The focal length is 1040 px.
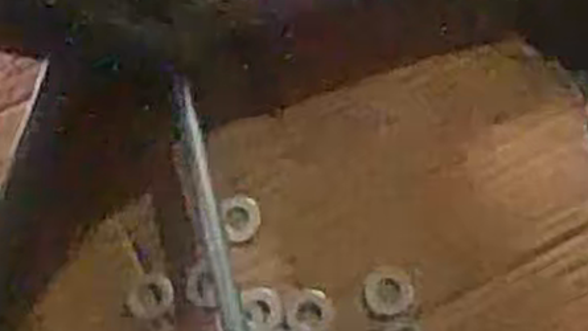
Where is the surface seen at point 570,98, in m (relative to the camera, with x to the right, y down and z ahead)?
(0.150, -0.036, 0.568)

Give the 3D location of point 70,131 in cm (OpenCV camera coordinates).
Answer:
(-11.9, -1.8, 55.4)

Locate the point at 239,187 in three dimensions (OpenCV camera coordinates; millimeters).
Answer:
(-29, 12, 561)

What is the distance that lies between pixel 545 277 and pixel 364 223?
0.322 ft

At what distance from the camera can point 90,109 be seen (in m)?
0.55

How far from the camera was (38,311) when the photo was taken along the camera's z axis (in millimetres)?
553

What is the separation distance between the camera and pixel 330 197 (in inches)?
22.13

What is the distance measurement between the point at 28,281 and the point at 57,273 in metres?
0.02

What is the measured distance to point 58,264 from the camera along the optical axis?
557 mm

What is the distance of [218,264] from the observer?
54.4cm

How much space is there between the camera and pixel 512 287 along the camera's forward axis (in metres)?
0.55

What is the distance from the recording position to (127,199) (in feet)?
1.82

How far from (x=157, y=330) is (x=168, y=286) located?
0.91 inches

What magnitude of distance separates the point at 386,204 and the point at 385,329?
0.07 m

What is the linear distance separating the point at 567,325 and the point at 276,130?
183 mm

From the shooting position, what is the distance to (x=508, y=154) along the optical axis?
1.839ft

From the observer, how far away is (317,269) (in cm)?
55.3

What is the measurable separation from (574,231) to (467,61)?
0.11 meters
